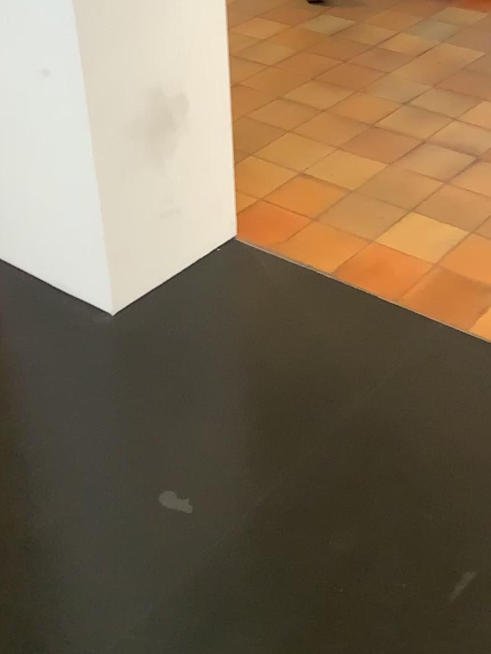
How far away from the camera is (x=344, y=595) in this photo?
7.30 feet

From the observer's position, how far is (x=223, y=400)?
276 cm

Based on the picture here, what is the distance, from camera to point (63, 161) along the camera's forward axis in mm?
2825

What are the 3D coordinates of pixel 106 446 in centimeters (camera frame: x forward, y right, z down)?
(263, -36, 31)

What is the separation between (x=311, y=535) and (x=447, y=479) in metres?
0.38

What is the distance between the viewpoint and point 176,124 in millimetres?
2968

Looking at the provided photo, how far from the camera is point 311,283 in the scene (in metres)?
3.19

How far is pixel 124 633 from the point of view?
2.17 metres

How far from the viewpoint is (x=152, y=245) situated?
3.09 metres

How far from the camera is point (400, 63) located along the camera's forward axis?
4607mm

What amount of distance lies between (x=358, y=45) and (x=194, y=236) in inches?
79.6

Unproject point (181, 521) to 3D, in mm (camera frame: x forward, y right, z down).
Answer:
(2418, -152, 458)

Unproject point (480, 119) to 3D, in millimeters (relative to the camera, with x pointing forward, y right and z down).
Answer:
(4093, 990, -873)

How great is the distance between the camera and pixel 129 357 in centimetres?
292
